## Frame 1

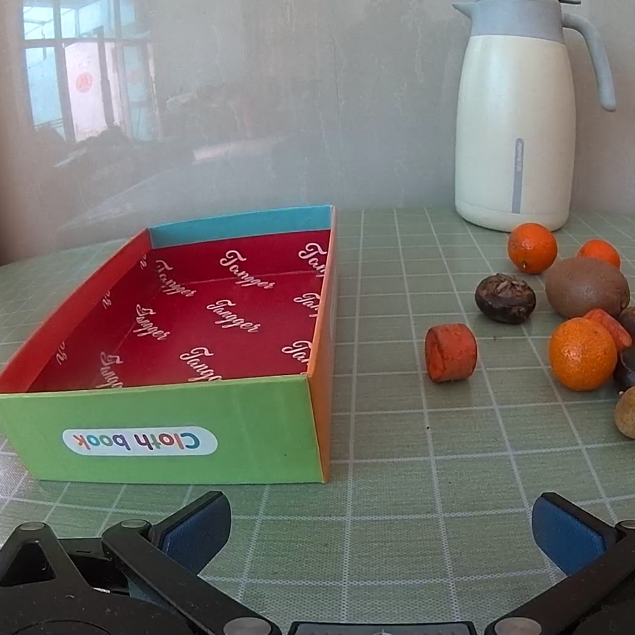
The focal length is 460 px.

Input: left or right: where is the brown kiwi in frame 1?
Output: Right.
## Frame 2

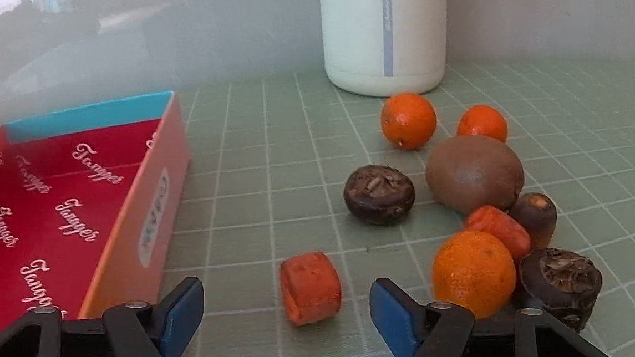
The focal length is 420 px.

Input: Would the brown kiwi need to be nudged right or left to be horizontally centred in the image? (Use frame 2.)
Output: Left.
